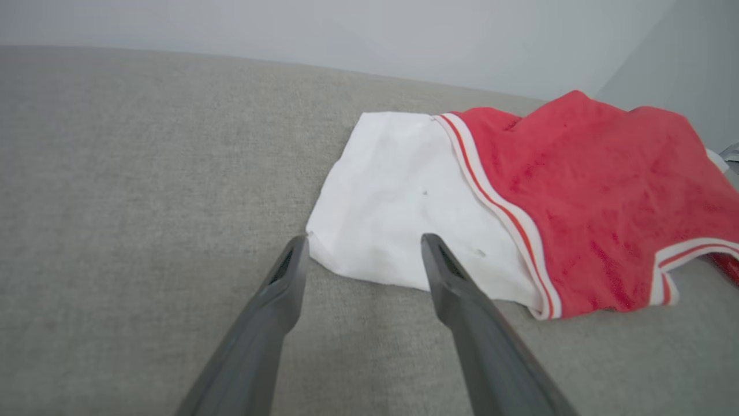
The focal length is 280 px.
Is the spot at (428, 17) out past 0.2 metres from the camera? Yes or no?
Yes.
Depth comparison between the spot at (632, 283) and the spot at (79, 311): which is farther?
The spot at (632, 283).
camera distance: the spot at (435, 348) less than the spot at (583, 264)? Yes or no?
Yes.
